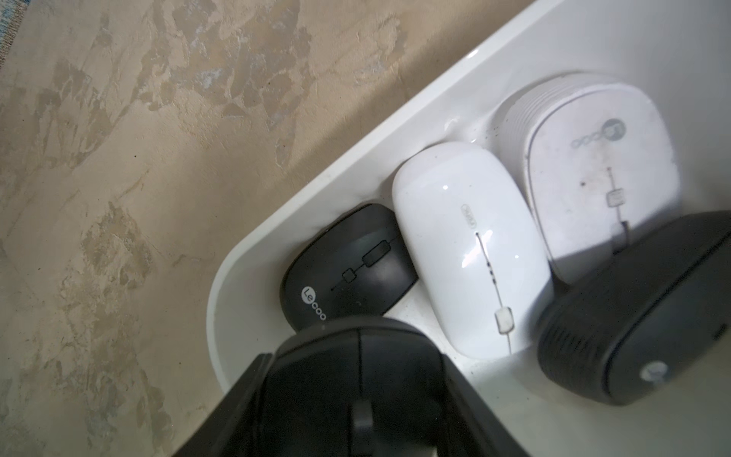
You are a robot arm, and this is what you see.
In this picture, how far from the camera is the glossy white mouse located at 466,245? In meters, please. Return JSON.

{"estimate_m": 0.113}

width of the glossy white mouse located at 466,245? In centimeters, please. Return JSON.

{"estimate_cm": 5.7}

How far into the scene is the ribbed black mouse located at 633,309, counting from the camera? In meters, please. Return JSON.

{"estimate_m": 0.096}

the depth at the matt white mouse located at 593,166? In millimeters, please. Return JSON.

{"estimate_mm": 109}

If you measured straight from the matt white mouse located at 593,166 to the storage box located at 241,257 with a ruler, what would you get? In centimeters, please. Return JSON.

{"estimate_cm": 15.9}

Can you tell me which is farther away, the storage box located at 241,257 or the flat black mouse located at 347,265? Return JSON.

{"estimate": "flat black mouse"}

